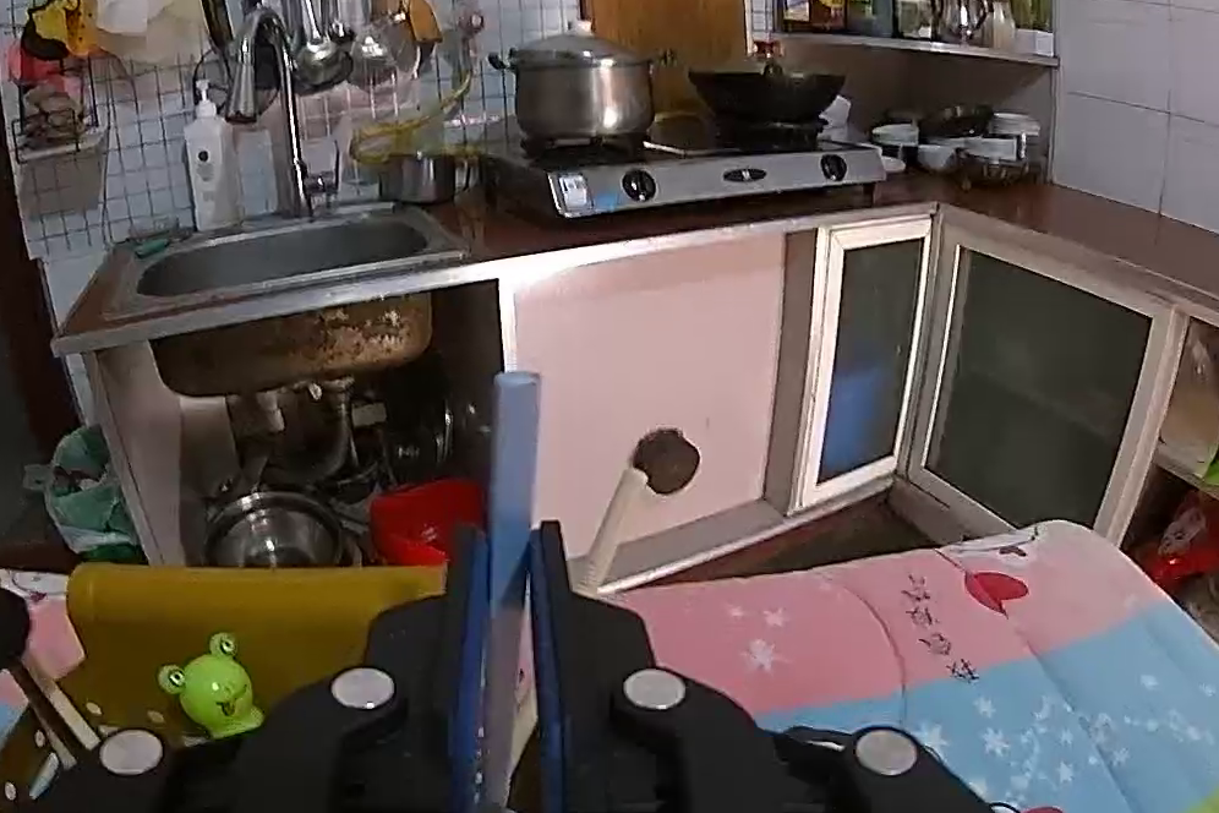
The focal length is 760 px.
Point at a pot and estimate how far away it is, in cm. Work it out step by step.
Pixel: (577, 86)
Edges: (515, 81), (650, 81)
Size in the image = 650 − 515 = 135 px
Real size ≈ 22.9 cm
Distance = focal length × real size ÷ size in the image = 760 × 22.9 ÷ 135 = 128.9 cm
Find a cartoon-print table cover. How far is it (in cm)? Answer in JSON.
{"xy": [1033, 661], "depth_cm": 28.1}
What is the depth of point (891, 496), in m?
1.55
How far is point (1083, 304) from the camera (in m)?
1.02
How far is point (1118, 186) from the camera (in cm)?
132.5
